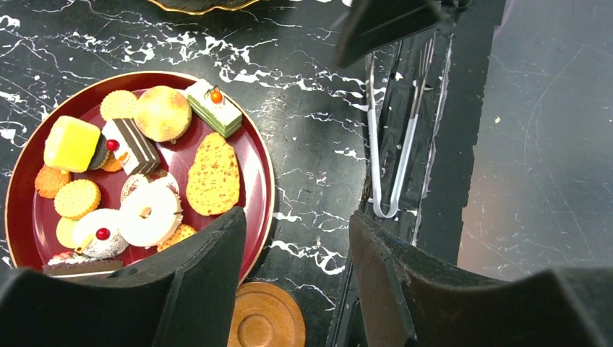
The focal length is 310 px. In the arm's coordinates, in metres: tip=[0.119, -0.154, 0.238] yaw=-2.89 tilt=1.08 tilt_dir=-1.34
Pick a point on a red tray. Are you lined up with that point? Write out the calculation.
Red tray: pixel (30, 215)
Going straight down, the gripper lands at: (291, 230)
Offset right in the image ≈ -0.306 m
Offset up in the image ≈ 0.017 m
Image right, in the arm's axes = (cos(yaw), sin(yaw)) = (cos(-2.89), sin(-2.89)) = (-0.969, -0.249)
Image up, in the arm's axes = (-sin(yaw), cos(yaw)) = (0.249, -0.969)
Move = offset right * image right + offset up * image up = -0.306 * (-0.969, -0.249) + 0.017 * (0.249, -0.969) = (0.301, 0.060) m
Target = tip + move = (0.119, -0.154) + (0.301, 0.060) = (0.420, -0.094) m
Length of the move = sqrt(0.301^2 + 0.060^2) = 0.307 m
Lined up (within 0.02 m)? 0.307 >= 0.02, so no
